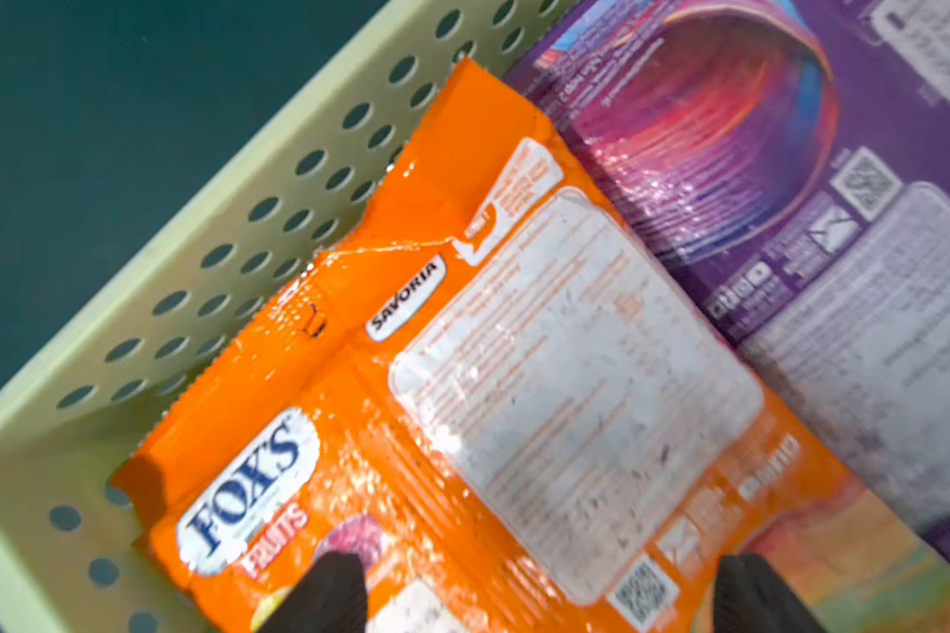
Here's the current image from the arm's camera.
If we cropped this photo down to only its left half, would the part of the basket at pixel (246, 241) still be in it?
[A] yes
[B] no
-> A
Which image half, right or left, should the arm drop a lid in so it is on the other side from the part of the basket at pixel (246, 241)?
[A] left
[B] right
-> B
